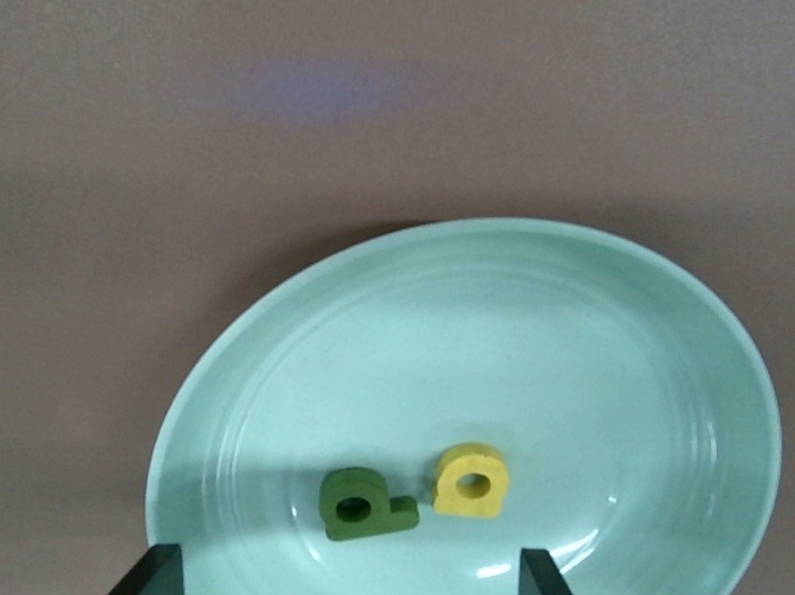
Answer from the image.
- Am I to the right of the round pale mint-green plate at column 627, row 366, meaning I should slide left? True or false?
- False.
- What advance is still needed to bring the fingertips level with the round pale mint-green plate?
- Approx. 1.0 inches.
